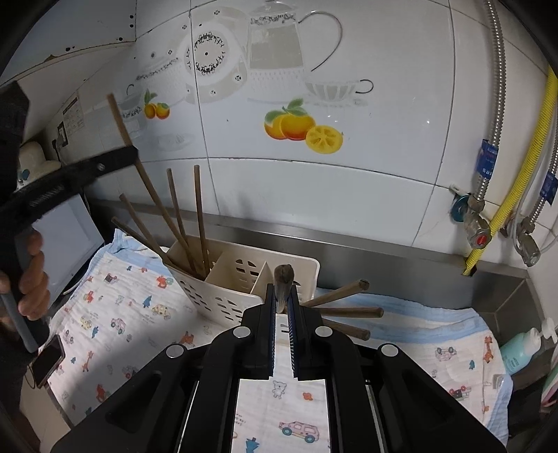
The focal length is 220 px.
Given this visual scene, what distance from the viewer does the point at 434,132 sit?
0.18 meters

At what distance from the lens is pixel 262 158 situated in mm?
284

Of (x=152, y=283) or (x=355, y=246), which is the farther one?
(x=152, y=283)

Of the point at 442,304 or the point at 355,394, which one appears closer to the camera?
the point at 355,394

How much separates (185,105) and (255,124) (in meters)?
0.12

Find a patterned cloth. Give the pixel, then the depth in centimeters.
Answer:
(114, 314), 33.3 centimeters

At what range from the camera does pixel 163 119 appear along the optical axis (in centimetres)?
27.9

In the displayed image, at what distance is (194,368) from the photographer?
6.3cm

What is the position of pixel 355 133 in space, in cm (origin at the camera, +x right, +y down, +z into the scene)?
(9.1, -12.3, 22.2)

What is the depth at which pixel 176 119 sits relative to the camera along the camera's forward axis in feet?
0.90

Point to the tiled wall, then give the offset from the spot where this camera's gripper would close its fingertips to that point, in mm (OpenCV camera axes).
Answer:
(314,192), offset (50, -99, 164)

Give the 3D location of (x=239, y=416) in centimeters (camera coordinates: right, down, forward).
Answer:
(-5.3, 24.7, 21.5)

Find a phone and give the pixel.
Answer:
(47, 360)

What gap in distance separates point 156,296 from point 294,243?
296mm

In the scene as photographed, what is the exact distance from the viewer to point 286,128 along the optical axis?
0.804 feet

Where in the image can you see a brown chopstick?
(282,278)

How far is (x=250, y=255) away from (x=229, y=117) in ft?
0.62

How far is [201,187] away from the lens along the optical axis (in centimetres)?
35.0

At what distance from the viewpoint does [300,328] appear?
83 mm

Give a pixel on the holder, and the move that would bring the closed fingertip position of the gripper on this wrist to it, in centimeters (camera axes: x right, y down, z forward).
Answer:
(223, 296), offset (-6.5, 3.2, 10.7)

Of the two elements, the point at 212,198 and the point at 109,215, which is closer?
the point at 212,198

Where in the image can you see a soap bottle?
(519, 348)

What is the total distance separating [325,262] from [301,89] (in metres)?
0.25
